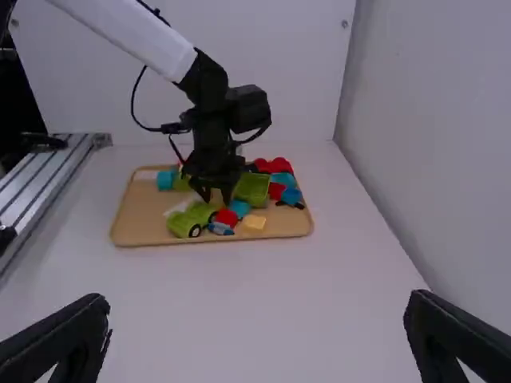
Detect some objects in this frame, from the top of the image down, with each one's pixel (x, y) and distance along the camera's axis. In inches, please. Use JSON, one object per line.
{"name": "red toy block", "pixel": [279, 164], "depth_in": 29.0}
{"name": "blue toy block", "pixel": [287, 179], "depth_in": 27.5}
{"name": "blue toy block", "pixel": [165, 179], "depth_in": 26.8}
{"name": "red toy block", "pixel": [275, 191], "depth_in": 25.9}
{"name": "blue toy block", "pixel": [291, 196], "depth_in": 25.4}
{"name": "wooden tray", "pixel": [140, 220], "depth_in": 23.8}
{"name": "yellow toy block", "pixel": [255, 222], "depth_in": 23.0}
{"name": "green toy truck", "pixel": [190, 223], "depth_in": 22.2}

